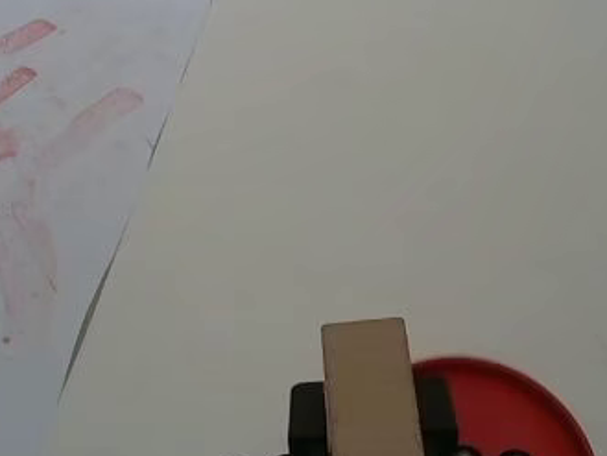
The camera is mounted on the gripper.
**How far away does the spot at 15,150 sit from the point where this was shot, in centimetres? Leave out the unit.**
24.9

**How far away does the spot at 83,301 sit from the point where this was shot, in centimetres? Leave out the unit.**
21.9

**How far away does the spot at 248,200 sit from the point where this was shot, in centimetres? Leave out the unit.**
23.2

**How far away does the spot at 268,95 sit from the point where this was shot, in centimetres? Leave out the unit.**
25.0

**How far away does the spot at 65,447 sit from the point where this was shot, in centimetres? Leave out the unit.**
19.7

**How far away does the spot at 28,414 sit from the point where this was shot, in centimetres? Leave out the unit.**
20.3

